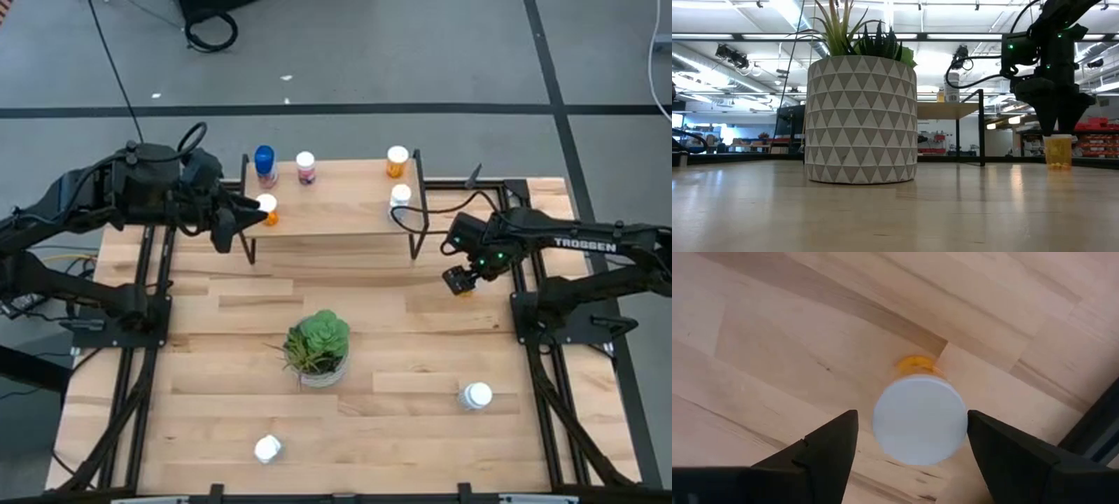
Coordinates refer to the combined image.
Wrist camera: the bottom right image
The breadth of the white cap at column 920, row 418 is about 4.2 cm.
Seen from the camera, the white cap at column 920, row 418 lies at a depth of 10.1 cm.
